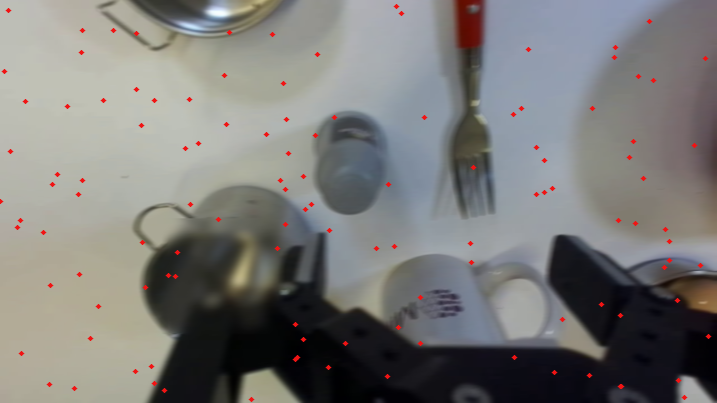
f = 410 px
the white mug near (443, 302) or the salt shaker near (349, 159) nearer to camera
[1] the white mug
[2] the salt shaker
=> 2
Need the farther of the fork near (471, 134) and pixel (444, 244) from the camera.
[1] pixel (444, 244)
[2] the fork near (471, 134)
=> 1
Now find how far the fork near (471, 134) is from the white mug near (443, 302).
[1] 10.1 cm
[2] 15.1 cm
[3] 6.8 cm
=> 1
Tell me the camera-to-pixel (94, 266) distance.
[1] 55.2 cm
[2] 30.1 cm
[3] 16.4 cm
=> 2
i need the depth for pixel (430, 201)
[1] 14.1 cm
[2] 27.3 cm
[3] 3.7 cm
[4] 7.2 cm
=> 2
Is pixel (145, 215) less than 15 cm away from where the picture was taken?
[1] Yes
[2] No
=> 2
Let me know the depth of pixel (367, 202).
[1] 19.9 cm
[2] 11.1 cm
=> 1
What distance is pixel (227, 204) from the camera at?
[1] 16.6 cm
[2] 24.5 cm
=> 2
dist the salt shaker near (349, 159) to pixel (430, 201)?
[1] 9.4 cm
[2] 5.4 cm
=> 1
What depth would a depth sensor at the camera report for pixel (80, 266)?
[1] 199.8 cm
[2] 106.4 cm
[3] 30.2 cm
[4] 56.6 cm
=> 3
